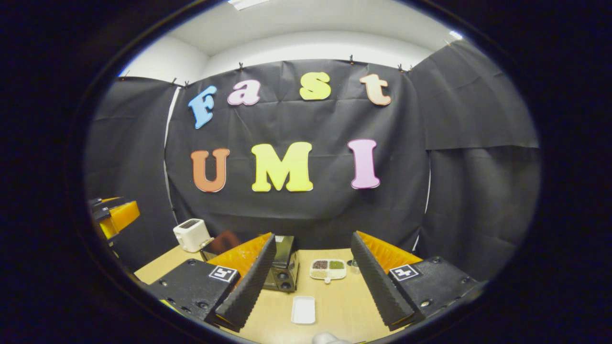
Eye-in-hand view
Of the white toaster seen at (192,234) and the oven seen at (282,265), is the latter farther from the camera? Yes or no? No
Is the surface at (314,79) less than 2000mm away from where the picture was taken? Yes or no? Yes
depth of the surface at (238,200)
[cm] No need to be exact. 87cm
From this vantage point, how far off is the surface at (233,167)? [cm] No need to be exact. 85cm
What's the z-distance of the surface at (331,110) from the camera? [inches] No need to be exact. 32in
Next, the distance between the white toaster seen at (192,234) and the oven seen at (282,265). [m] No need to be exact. 0.60m
